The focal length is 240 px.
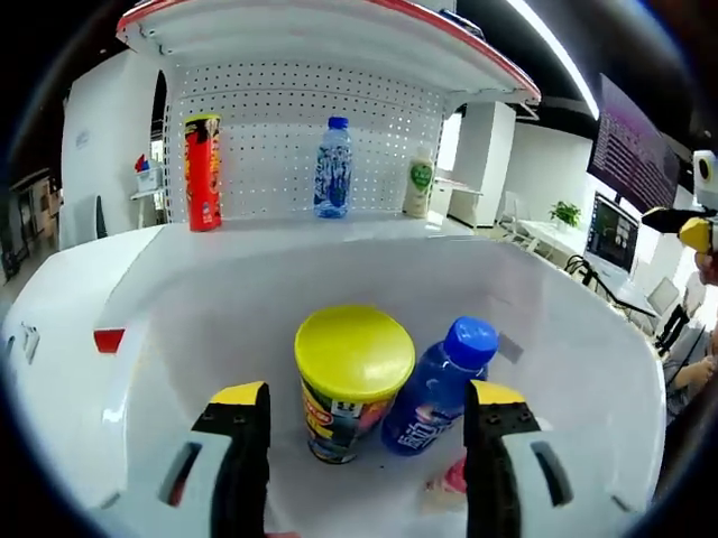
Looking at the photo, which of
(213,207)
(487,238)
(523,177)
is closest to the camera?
(487,238)

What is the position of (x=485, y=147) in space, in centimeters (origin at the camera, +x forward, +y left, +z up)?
(339.0, -211.6, 222.2)

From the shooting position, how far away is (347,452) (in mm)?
176

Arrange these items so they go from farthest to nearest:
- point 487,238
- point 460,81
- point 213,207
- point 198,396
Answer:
point 460,81, point 213,207, point 487,238, point 198,396

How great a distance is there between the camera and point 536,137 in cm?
328.1

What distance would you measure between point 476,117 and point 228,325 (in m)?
4.875

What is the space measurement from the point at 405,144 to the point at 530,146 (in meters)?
4.958

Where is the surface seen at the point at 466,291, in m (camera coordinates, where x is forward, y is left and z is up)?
(0.279, -0.126, -0.025)

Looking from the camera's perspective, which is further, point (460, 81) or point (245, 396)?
point (460, 81)

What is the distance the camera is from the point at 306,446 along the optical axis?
223 millimetres

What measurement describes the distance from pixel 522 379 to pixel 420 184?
1.466 feet

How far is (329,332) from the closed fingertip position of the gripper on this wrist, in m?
0.026

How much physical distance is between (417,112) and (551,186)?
14.991 feet

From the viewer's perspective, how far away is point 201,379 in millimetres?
129

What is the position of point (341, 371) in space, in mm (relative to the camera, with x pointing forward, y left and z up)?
(113, 13, -51)

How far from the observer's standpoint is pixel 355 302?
8.04 inches

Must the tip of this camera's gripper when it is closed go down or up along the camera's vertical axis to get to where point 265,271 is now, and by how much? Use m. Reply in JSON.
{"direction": "up", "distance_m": 0.051}

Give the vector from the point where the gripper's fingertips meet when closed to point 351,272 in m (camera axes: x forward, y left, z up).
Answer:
(0.070, 0.009, 0.050)

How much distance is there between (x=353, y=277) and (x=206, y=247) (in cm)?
26.0

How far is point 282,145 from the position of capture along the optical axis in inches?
17.02

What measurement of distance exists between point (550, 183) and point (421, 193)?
15.267ft

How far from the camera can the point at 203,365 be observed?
13.5 centimetres

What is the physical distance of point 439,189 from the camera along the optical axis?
298.0 cm

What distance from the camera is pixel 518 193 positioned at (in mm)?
3986

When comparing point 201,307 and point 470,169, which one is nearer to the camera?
point 201,307

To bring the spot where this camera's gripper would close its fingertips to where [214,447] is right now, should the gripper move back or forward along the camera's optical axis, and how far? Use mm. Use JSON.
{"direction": "back", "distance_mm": 80}
